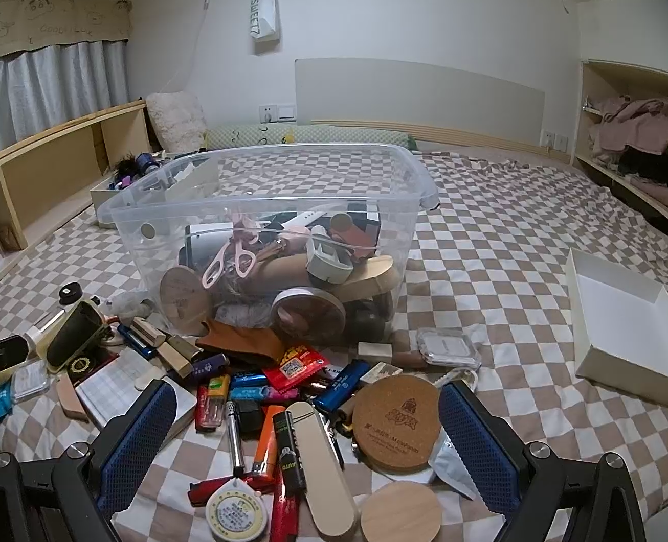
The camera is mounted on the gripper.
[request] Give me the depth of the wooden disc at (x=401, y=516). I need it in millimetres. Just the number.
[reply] 184
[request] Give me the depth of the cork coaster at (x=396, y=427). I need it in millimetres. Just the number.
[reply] 255
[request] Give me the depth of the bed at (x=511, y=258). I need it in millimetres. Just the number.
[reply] 550
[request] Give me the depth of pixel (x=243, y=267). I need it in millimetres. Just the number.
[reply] 342
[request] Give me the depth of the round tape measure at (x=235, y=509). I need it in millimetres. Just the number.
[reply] 192
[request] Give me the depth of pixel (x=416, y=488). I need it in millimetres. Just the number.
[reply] 202
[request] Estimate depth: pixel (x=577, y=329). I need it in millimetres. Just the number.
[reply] 353
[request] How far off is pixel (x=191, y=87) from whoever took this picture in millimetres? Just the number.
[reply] 1195
